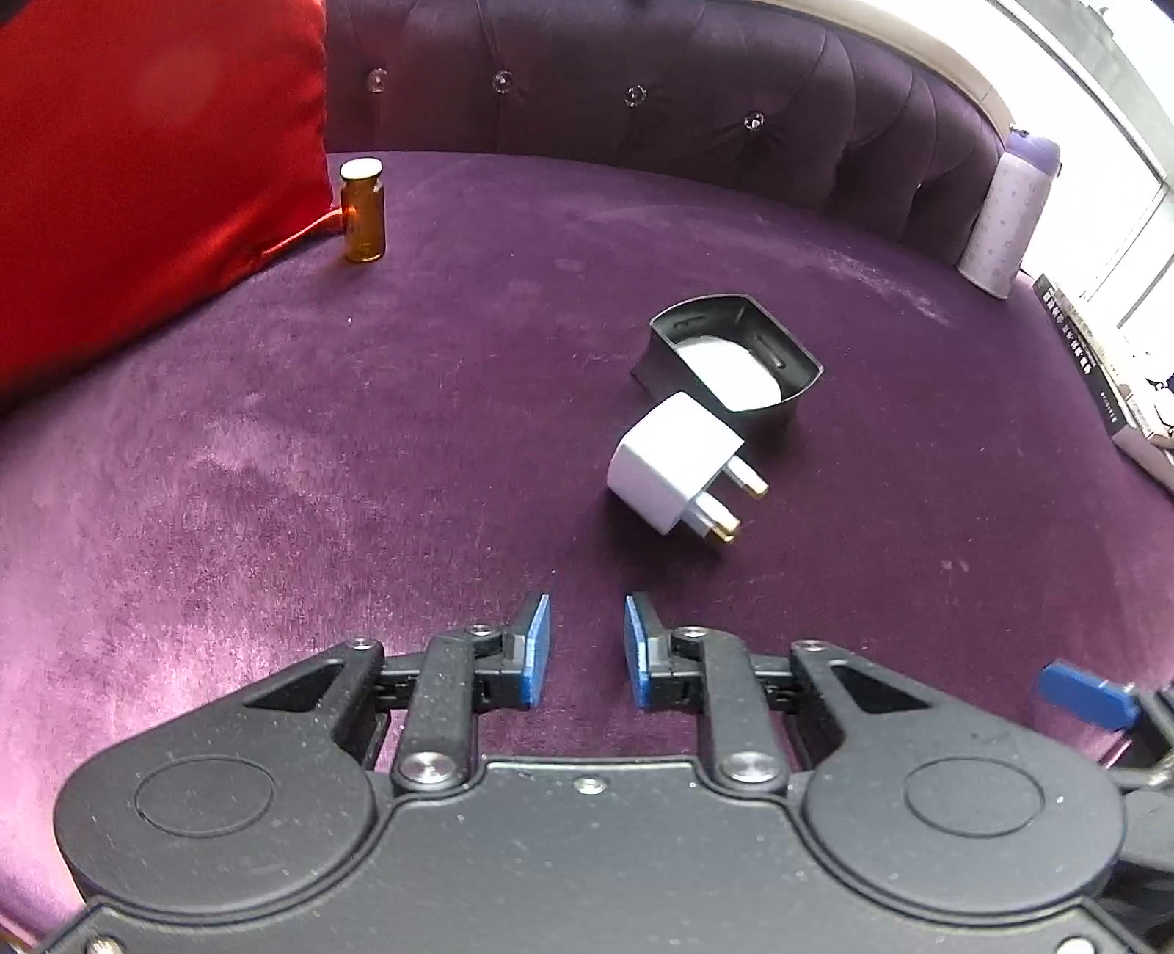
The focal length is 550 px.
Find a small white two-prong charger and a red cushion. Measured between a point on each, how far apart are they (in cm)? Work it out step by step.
Small white two-prong charger: at (666, 461), depth: about 16.9 cm
Red cushion: at (202, 157), depth: about 17.1 cm
Offset across the image: about 24.7 cm
Depth offset = 17.1 - 16.9 = 0.2 cm
Distance = sqrt(offset across the image^2 + depth offset^2) = sqrt(24.7^2 + 0.2^2) = 24.7 cm
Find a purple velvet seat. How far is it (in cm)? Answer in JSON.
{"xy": [381, 448], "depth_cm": 18.9}
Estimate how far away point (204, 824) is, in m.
0.041
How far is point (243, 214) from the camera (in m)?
0.208
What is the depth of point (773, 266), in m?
0.320
